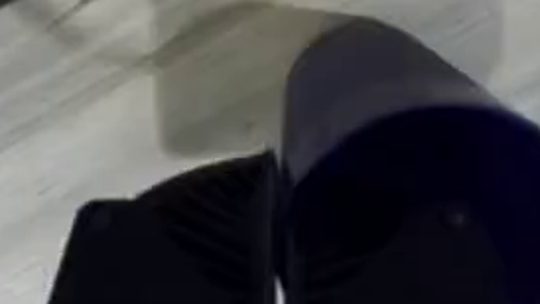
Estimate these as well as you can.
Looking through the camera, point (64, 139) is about 262 millimeters away.
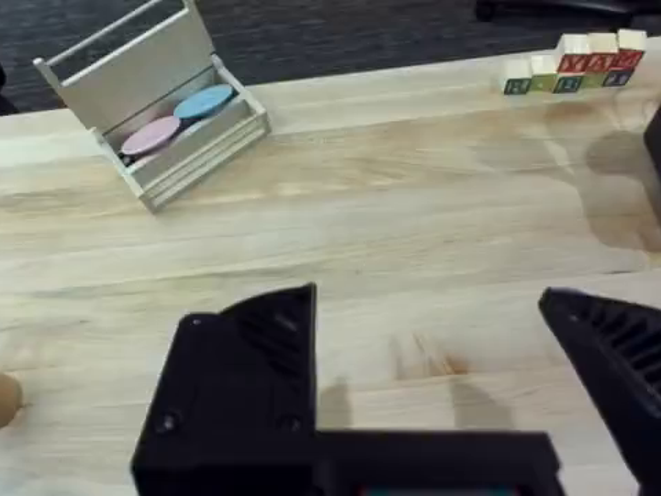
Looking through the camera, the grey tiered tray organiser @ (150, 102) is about 629 millimeters away.
